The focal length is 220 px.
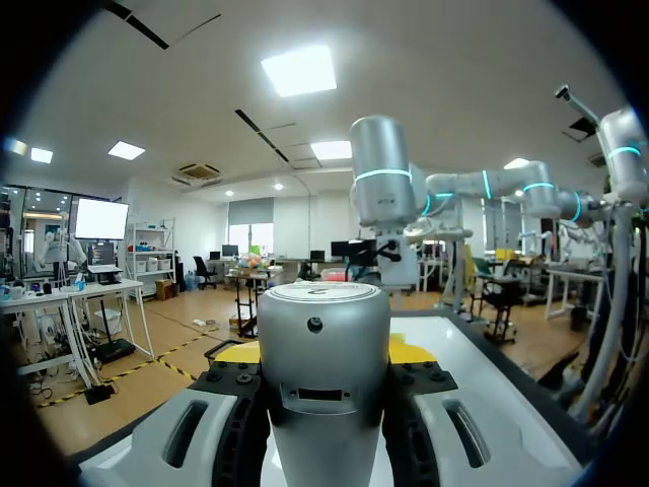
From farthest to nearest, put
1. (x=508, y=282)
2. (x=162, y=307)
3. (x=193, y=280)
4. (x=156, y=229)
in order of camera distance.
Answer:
(x=193, y=280) → (x=156, y=229) → (x=162, y=307) → (x=508, y=282)

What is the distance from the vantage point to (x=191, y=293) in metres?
4.031

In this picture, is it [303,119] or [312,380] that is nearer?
[312,380]

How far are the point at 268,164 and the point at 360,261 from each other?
395.5cm

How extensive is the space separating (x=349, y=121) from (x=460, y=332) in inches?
105.33

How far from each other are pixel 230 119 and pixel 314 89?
1.138m

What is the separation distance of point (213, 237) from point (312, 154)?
3.665 m

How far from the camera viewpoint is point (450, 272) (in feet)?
6.968

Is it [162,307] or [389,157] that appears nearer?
[389,157]

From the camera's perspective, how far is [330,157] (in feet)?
11.527

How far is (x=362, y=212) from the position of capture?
1.081 feet

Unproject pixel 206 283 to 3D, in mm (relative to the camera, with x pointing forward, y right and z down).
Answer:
(4861, -3183, 839)

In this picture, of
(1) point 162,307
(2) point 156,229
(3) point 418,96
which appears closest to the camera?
(3) point 418,96

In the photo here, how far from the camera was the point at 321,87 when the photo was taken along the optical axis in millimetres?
1663

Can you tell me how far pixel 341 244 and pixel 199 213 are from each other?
12.274 ft

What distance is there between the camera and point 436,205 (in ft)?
2.338

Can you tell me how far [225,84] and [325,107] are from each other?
45.34 inches

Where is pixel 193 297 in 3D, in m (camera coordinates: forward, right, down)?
(3.728, -2.822, 0.966)

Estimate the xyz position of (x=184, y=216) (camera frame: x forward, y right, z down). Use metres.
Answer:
(4.367, -3.583, -0.850)

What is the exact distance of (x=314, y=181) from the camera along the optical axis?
4.540 metres

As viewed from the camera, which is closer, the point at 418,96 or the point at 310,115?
the point at 418,96

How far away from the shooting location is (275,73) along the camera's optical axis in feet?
4.518

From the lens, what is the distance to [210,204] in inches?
201.88
